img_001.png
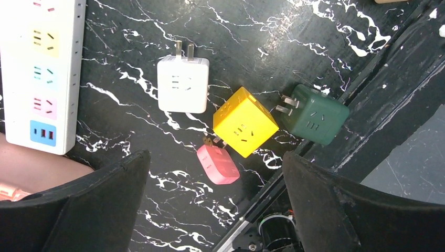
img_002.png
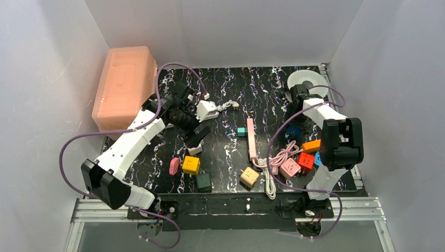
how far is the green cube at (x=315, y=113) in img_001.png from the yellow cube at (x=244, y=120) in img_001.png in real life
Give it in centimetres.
8.6
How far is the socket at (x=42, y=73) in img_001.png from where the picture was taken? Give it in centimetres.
27.3
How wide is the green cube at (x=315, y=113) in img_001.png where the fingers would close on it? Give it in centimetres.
7.4
